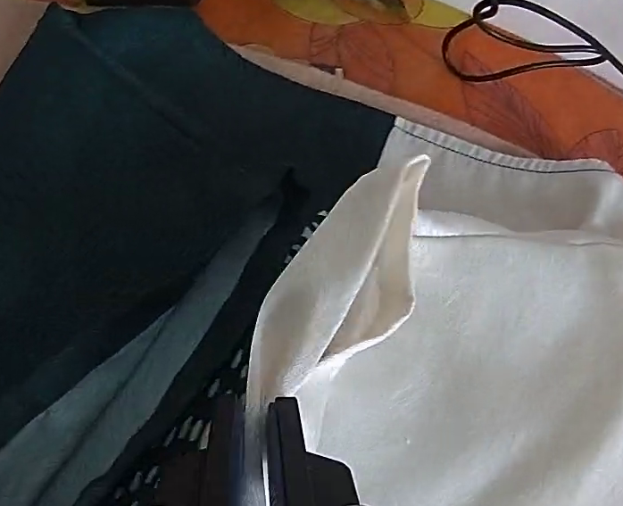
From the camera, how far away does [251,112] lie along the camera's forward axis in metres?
0.215

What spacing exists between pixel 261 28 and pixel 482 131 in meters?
0.115

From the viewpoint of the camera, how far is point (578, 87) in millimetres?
264

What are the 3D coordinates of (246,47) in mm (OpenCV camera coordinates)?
(-28, -95, 241)

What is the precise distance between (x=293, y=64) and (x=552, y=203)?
127mm

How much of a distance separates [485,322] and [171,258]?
105 millimetres

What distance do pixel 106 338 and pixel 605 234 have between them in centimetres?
18.7

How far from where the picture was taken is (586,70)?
273 mm

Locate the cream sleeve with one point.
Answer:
[361,264]

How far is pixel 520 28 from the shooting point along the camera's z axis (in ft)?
0.893

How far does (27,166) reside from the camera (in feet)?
0.614

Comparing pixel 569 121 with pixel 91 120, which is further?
pixel 569 121

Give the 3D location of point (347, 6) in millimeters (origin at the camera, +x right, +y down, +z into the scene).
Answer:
(21, -128, 267)

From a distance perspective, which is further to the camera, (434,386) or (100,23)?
(100,23)

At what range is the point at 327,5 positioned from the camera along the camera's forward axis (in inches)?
10.47

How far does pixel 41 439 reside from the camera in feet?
0.467

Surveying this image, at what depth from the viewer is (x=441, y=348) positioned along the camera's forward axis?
0.164 metres

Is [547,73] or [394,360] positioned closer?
[394,360]
